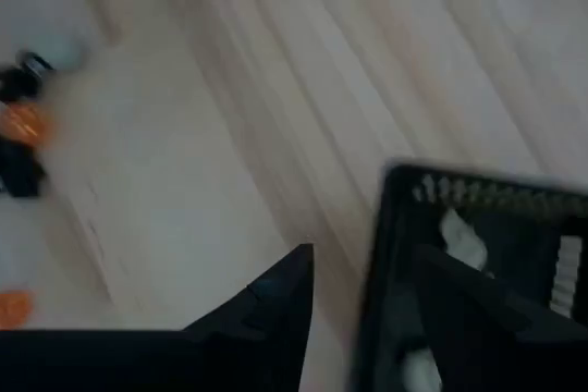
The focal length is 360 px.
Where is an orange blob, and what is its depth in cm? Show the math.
Pixel: (23, 123)
Edge pixels: (19, 140), (31, 102)
Size in pixels = √((31 − 19)² + (140 − 102)²) = 40 px
Physical size ≈ 2.5 cm
Distance from the camera = focal length × physical size ÷ size in pixels = 360 × 2.5 ÷ 40 = 22.5 cm
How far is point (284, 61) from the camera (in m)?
0.210
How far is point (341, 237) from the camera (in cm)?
20.4
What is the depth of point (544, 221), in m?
0.185
